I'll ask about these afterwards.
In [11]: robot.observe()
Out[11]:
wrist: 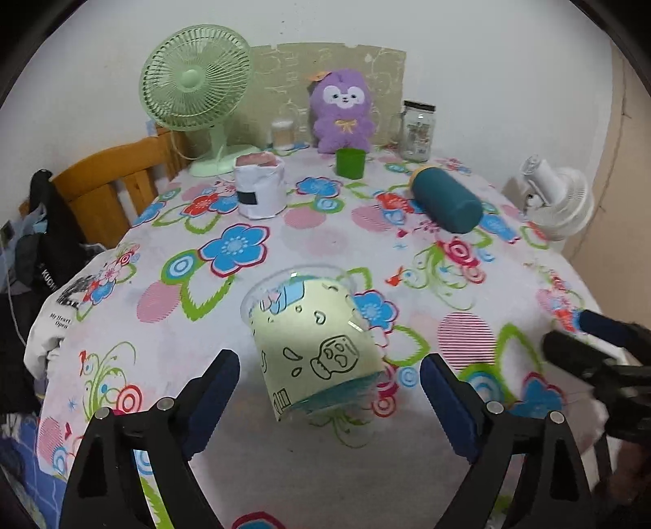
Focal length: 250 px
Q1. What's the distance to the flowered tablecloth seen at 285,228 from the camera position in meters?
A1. ~0.292m

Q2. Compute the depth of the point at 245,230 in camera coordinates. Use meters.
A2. ~0.293m

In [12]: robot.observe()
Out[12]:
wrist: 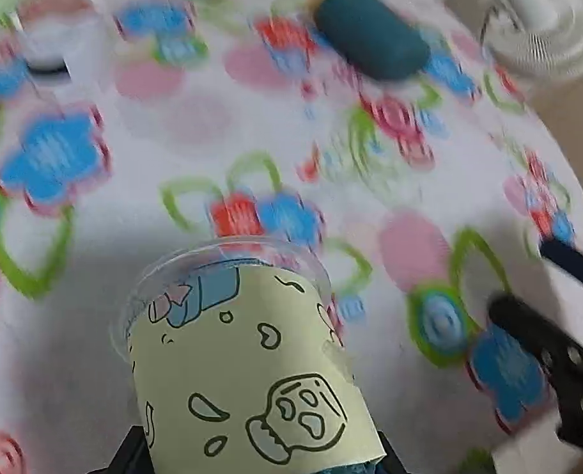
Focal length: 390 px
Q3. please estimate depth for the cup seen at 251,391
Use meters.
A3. ~0.083m

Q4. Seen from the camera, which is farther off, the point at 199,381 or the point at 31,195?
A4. the point at 31,195

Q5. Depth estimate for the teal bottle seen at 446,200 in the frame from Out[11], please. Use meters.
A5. ~0.273m

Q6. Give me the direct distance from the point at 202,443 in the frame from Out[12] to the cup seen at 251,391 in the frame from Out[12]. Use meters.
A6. ~0.017m

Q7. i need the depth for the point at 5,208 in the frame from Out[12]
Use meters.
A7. ~0.208m

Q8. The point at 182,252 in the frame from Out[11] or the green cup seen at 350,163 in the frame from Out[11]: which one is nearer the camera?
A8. the point at 182,252 in the frame from Out[11]

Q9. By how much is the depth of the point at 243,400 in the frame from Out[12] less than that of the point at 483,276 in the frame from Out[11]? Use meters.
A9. 0.154m

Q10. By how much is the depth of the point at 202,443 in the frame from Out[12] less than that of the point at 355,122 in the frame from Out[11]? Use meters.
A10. 0.382m

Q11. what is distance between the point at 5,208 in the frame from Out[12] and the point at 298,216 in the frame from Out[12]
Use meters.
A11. ~0.192m

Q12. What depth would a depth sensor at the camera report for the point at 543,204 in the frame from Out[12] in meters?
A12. ~0.320m

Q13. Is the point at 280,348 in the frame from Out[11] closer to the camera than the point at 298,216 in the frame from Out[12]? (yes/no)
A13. yes

